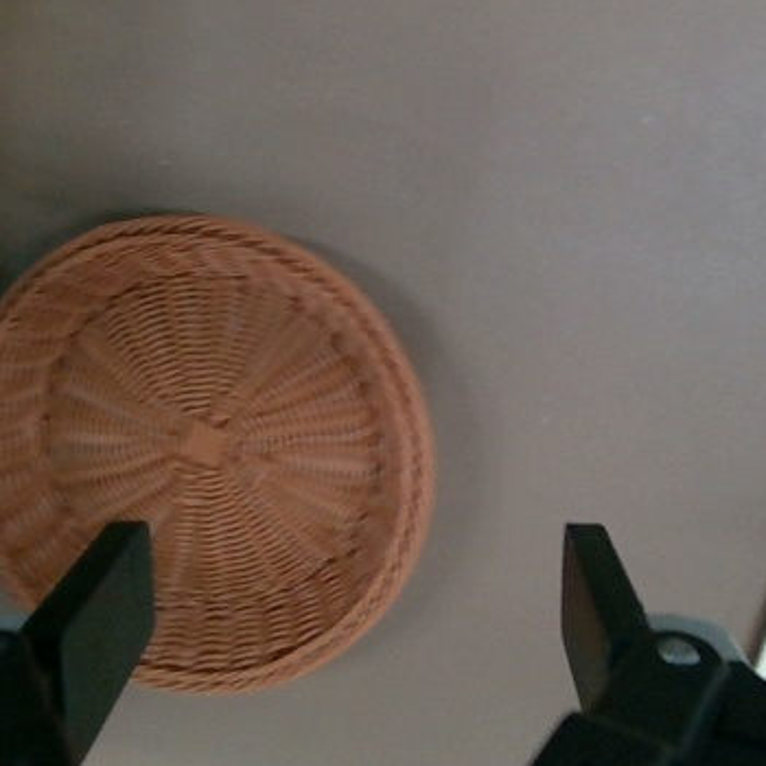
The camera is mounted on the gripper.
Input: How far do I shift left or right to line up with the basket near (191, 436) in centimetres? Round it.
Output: It's 13 cm left.
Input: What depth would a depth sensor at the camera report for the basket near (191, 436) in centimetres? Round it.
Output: Maybe 54 cm.
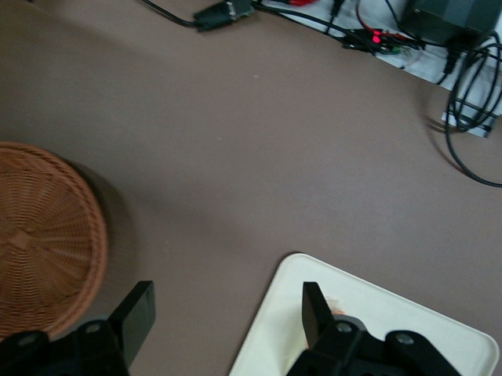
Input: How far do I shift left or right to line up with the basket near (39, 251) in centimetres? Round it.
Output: It's 31 cm left.
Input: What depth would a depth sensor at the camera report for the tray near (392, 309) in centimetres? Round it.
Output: Maybe 48 cm.
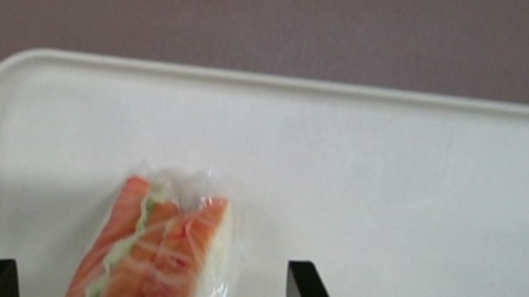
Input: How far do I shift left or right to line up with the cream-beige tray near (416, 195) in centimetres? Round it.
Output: It's 12 cm right.
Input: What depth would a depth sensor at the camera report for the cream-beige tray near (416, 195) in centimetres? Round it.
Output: Maybe 27 cm.
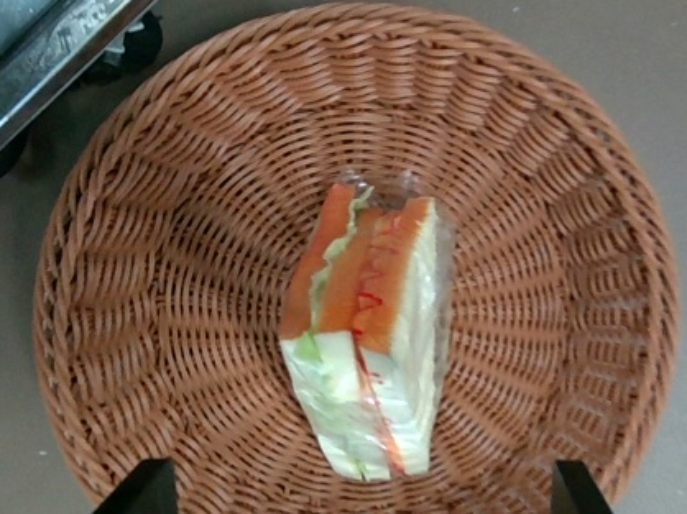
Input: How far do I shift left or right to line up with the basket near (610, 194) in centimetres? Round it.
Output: It's 10 cm right.
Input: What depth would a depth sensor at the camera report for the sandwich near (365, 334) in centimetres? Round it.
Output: Maybe 21 cm.
